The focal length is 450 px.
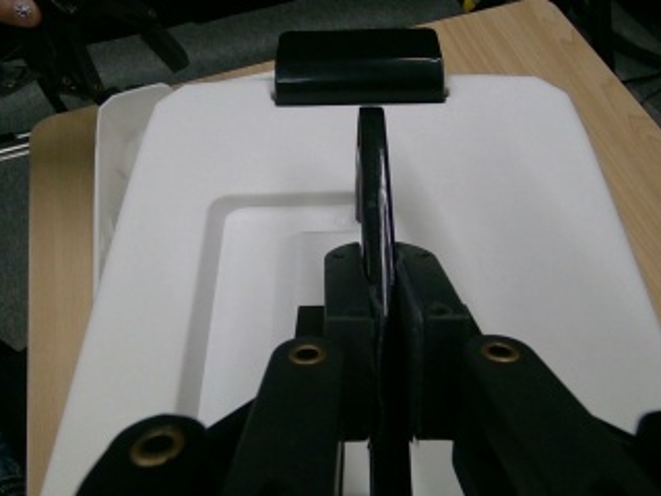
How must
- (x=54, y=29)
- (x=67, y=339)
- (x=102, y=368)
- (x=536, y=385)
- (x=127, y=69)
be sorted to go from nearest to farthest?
(x=536, y=385) → (x=102, y=368) → (x=54, y=29) → (x=67, y=339) → (x=127, y=69)

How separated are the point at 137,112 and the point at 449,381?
0.338 meters

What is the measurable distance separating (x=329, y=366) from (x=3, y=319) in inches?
49.77

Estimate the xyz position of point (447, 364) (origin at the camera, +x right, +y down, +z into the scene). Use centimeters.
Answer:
(2.0, 2.0, 7.5)

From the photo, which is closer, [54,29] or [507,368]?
[507,368]

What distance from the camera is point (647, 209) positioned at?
0.389m

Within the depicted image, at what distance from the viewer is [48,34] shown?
12.23 inches

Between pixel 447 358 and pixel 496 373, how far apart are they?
0.035 ft

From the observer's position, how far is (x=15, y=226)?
1185 mm

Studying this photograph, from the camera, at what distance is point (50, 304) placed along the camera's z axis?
1.241 ft

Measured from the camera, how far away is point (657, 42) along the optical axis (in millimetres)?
1397

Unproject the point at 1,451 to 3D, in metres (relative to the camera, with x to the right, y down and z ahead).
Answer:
(-0.273, 0.169, 0.375)

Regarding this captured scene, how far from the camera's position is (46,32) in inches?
12.21

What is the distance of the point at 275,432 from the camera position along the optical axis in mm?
56

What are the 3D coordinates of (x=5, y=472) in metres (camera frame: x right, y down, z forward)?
(-0.263, 0.181, 0.367)

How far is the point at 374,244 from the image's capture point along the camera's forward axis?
98 mm

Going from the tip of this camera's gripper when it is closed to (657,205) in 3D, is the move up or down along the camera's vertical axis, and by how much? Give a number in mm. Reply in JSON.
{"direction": "up", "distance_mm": 44}

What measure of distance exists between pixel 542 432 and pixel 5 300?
131.0 centimetres

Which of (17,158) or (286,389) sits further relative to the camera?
(17,158)

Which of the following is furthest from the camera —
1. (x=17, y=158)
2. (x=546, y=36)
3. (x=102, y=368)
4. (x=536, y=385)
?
(x=17, y=158)

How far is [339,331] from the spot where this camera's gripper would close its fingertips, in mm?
37

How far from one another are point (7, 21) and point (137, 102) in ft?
0.293

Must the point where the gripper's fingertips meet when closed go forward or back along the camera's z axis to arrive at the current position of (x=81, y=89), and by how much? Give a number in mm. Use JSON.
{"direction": "forward", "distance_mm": 217}

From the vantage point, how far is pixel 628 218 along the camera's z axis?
0.386 metres

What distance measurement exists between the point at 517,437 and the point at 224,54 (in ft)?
5.333

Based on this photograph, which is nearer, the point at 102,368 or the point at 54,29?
the point at 102,368

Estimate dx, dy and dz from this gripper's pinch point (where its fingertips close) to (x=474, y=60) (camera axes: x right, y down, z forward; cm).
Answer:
(14.5, -21.0, 37.0)
